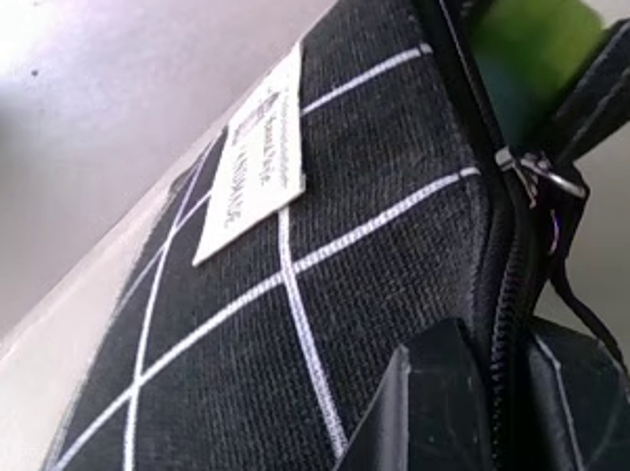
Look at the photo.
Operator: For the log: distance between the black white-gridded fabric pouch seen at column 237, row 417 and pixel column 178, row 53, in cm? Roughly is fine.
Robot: 31 cm
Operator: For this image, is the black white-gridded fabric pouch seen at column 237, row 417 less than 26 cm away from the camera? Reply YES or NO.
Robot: YES
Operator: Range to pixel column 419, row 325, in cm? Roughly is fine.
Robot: 10 cm
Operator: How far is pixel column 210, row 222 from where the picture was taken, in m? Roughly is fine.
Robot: 0.16 m
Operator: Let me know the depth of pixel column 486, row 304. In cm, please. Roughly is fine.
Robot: 9 cm
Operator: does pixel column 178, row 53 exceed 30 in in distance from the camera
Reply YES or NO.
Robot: NO
